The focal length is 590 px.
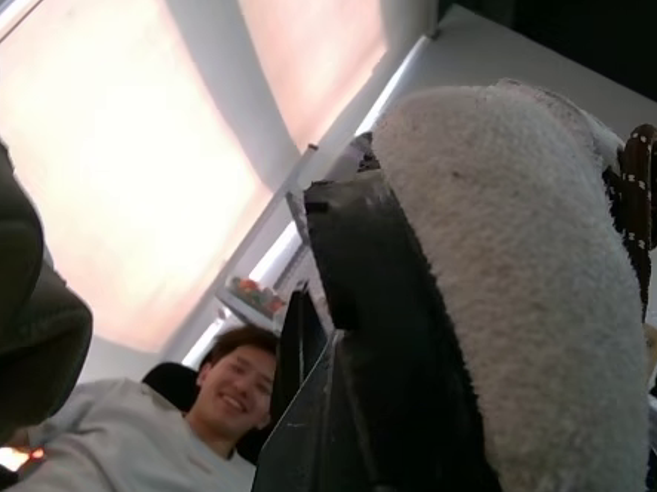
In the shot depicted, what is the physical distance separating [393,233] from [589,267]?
0.022m

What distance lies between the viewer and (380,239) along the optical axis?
0.067 meters

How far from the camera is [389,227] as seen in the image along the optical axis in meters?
0.067

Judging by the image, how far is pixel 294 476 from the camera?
0.208ft

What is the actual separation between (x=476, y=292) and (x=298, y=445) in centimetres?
2.7

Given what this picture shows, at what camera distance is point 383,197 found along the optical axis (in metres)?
0.070

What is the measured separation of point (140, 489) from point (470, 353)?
3.565ft

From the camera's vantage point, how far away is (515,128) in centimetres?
6.7

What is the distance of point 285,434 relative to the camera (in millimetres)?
68

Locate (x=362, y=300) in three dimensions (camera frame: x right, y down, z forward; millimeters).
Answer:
(4, 6, 64)

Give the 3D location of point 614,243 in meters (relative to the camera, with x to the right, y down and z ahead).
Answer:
(0.032, 0.000, 0.063)

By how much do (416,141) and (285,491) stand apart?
42mm

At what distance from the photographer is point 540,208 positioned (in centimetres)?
6.0

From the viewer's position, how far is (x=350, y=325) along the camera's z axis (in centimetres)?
6.3

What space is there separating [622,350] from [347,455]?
30 millimetres

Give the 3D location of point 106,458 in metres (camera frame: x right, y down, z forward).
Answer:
(-0.372, 0.359, 0.999)

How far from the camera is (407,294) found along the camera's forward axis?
6.3 cm
